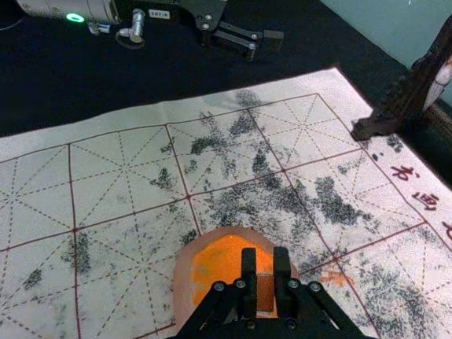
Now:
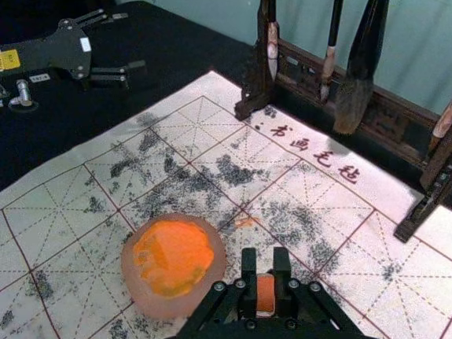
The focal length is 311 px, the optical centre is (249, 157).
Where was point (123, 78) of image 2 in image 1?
[252, 46]
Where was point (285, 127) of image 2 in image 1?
[411, 170]
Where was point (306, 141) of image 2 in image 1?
[435, 199]
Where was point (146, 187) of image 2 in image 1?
[226, 181]
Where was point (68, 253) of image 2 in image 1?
[119, 226]
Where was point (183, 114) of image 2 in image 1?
[290, 107]
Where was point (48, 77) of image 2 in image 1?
[168, 16]
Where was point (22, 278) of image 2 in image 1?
[63, 235]
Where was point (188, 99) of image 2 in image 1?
[299, 92]
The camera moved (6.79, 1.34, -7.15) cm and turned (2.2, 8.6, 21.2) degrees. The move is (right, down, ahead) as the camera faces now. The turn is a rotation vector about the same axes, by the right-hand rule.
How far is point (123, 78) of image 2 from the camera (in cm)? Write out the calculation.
Match in image 1: (252, 46)
Lens distortion: small
With the camera's turn undone = (252, 46) rotated by (-2.2, -8.6, -21.2) degrees = (168, 72)
Parallax in x = 168 - 123 = 45 px
Pixels from centre = 168 - 249 = -81 px
Depth = (focal length * move right - pixels from centre * move ahead) / parallax = (311 * 6.79 - (-81) * (-7.15)) / 45 = (2111.69 - 579.15) / 45 = 1532.54 / 45 = 34.1 cm
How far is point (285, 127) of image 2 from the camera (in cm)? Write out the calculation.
Match in image 1: (411, 170)
Lens distortion: small
With the camera's turn undone = (411, 170) rotated by (-2.2, -8.6, -21.2) degrees = (353, 133)
Parallax in x = 353 - 285 = 68 px
Pixels from centre = 353 - 249 = 104 px
Depth = (focal length * move right - pixels from centre * move ahead) / parallax = (311 * 6.79 - 104 * (-7.15)) / 68 = (2111.69 - (-743.6)) / 68 = 2855.29 / 68 = 42.0 cm
